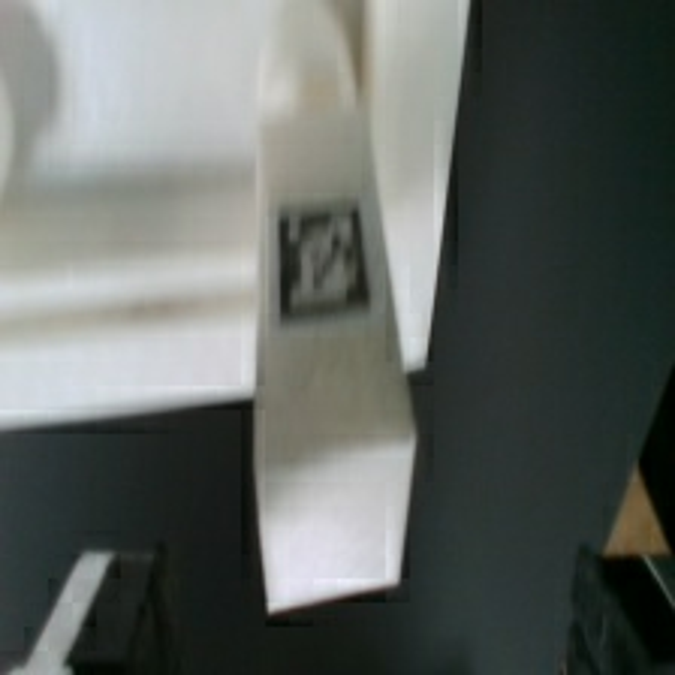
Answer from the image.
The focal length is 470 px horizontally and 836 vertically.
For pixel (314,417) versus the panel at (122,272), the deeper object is the panel at (122,272).
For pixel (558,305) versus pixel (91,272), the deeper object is pixel (558,305).
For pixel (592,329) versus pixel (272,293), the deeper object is pixel (592,329).
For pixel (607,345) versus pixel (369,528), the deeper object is pixel (607,345).
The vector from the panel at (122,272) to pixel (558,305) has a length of 188 mm.
